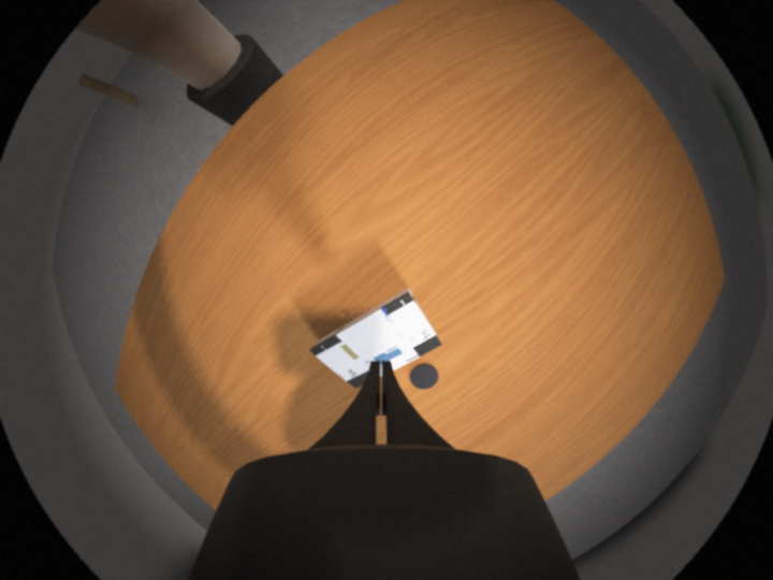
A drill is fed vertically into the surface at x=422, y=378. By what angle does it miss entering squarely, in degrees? 0 deg
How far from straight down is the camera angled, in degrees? 10 deg
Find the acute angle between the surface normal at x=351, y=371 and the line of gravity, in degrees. 27 deg
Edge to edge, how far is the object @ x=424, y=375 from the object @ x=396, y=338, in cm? 0.5 cm
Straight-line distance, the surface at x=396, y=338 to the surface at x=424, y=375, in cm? 3.9 cm
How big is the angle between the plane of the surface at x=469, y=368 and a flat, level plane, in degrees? 0 deg
